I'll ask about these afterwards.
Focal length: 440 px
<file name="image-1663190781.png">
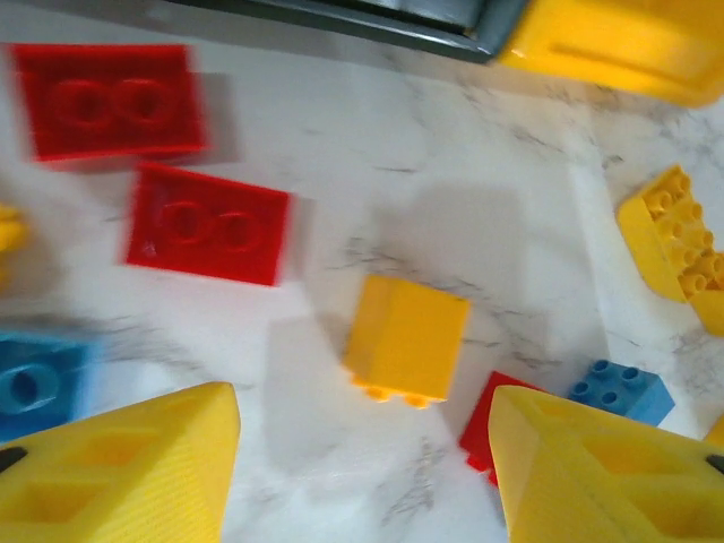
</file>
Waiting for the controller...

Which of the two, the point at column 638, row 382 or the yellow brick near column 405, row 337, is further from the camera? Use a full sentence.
Ranking the point at column 638, row 382 and the yellow brick near column 405, row 337 by depth, the farther comes out as the point at column 638, row 382.
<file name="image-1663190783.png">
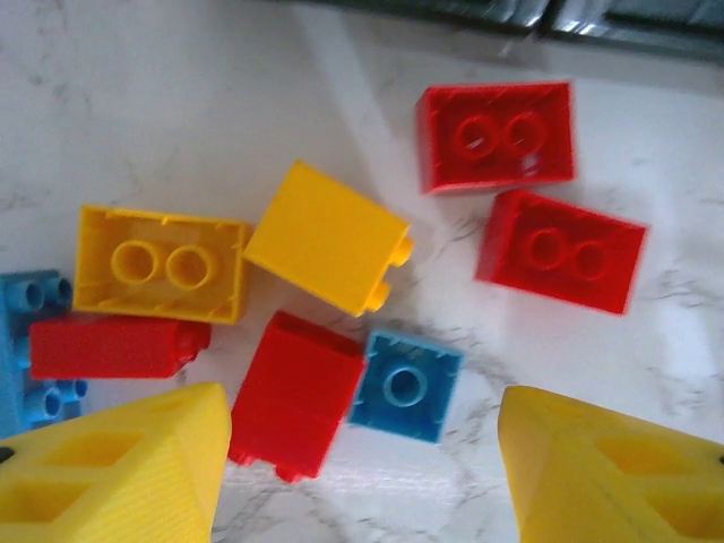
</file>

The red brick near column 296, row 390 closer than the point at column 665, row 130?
Yes
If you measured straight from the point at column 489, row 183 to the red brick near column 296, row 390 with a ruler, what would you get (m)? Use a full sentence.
The direct distance between the point at column 489, row 183 and the red brick near column 296, row 390 works out to 0.087m.
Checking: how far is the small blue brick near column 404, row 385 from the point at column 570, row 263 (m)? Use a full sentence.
The actual distance between the small blue brick near column 404, row 385 and the point at column 570, row 263 is close to 0.068m.
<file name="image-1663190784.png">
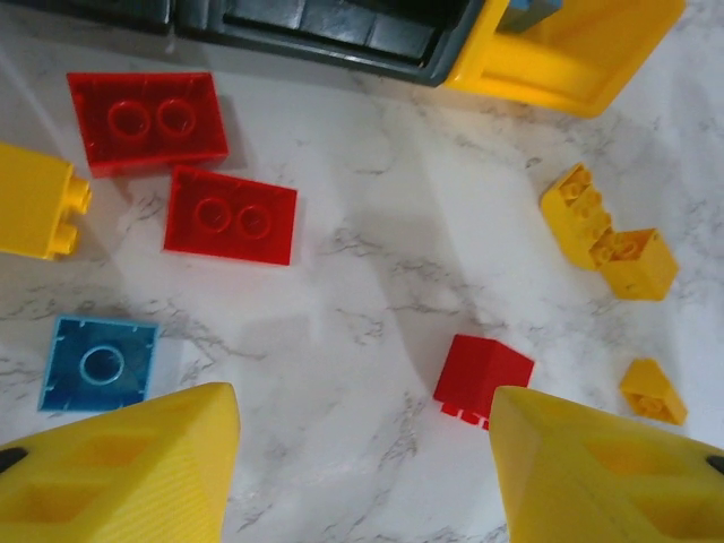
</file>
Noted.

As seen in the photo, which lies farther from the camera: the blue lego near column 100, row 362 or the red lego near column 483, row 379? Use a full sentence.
Ranking the blue lego near column 100, row 362 and the red lego near column 483, row 379 by depth, the farther comes out as the red lego.
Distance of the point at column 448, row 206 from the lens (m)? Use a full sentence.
The point at column 448, row 206 is at a depth of 0.249m.
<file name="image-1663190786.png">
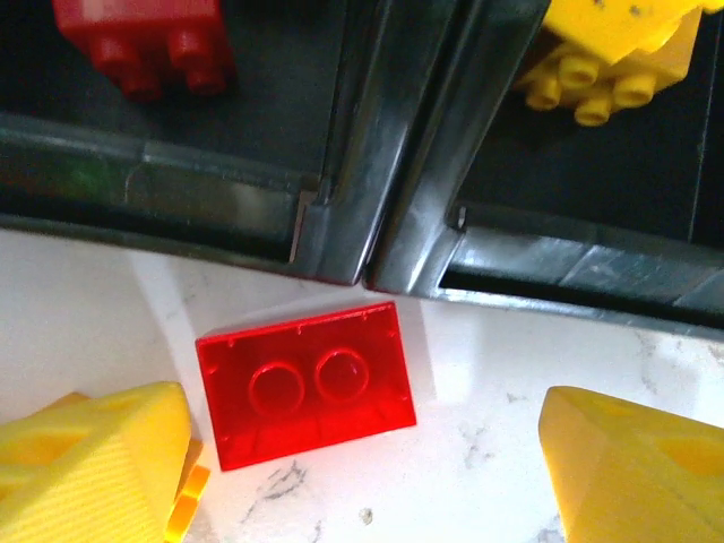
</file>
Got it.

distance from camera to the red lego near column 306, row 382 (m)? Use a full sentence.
In camera coordinates, the red lego near column 306, row 382 has a depth of 0.108m.
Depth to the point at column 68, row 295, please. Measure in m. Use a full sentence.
Seen from the camera, the point at column 68, row 295 lies at a depth of 0.118m.
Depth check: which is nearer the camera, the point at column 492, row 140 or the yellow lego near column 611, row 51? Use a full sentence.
Weighing the point at column 492, row 140 against the yellow lego near column 611, row 51 for camera distance, the nearer is the yellow lego near column 611, row 51.
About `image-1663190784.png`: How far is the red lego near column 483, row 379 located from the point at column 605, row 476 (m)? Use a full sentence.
From the red lego near column 483, row 379 to the point at column 605, row 476 it is 0.162m.
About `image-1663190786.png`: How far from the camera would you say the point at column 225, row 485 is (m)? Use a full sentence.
The point at column 225, row 485 has a depth from the camera of 0.124m.
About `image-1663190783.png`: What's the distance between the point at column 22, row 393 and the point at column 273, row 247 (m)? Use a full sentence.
The point at column 273, row 247 lies at a distance from the point at column 22, row 393 of about 0.085m.
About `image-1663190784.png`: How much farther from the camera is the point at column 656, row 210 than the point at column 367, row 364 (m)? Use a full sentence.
With the point at column 367, row 364 set to zero depth, the point at column 656, row 210 sits at 0.126m.
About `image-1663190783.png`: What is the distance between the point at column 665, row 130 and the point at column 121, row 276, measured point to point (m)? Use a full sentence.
The distance of the point at column 665, row 130 from the point at column 121, row 276 is about 0.201m.
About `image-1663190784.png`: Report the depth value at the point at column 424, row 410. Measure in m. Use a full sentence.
The distance from the camera to the point at column 424, row 410 is 0.238m.
